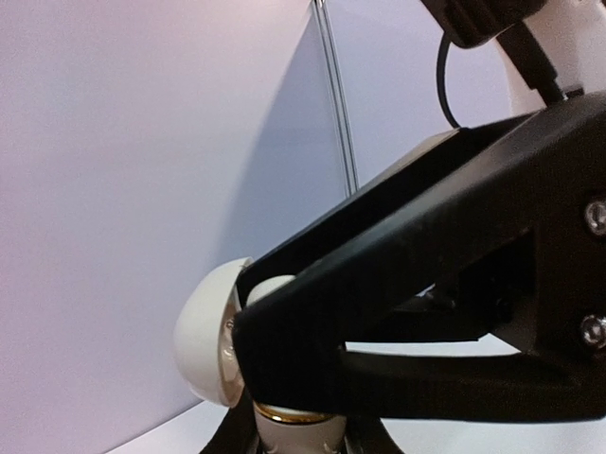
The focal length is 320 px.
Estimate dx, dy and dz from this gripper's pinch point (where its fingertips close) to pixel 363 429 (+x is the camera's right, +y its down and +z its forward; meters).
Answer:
(0.015, -0.004, -0.028)

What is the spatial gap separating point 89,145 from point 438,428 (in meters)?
0.714

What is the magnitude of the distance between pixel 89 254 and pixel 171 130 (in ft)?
0.853

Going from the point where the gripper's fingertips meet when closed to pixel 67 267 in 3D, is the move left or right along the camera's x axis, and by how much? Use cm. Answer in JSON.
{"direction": "left", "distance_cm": 35.9}

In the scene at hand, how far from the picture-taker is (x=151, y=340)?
19.84 inches

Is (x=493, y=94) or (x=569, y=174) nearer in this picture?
(x=569, y=174)

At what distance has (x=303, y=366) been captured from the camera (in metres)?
0.045

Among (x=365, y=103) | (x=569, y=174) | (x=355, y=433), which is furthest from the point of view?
(x=365, y=103)

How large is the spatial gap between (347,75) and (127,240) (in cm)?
72.1

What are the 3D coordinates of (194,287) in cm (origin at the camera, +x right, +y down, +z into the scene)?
(-19.7, 12.1, 57.1)

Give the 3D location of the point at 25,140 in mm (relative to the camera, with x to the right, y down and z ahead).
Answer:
(-413, -123, 349)

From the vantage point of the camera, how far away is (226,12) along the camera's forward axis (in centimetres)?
59.8

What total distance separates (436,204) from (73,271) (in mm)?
529

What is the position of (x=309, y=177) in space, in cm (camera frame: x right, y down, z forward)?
(2.2, -11.4, 80.7)

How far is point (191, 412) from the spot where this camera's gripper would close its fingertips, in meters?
0.581

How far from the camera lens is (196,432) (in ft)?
1.558

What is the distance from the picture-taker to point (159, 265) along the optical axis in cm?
52.1

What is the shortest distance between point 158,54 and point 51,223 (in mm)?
351

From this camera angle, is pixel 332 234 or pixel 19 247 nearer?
pixel 332 234

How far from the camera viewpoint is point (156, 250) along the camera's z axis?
0.518 m

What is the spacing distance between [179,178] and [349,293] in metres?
0.560

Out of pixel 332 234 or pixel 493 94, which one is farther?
pixel 493 94

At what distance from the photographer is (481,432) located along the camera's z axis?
366 millimetres

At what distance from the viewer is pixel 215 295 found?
78 mm

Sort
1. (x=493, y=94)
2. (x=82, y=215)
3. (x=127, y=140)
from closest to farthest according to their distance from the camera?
(x=82, y=215), (x=127, y=140), (x=493, y=94)

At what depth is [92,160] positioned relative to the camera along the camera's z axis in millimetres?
433

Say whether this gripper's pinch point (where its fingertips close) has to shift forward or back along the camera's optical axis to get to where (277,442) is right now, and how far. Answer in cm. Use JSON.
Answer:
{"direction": "back", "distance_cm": 3.1}
